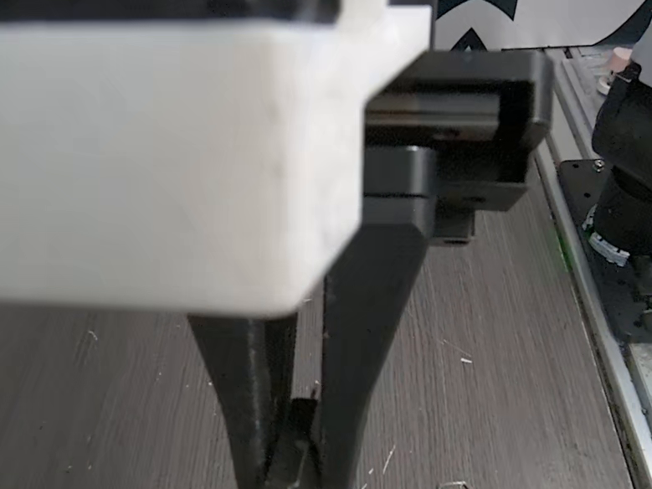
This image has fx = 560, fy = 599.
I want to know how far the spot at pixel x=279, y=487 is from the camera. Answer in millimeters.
~118 mm.

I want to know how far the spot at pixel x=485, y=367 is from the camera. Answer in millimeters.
~419 mm.

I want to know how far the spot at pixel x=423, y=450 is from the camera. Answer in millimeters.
~374 mm.

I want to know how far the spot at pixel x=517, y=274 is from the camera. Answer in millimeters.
~480 mm.

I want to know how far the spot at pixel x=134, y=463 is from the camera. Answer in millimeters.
~378 mm.

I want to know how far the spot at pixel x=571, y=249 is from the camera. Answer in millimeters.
~492 mm.

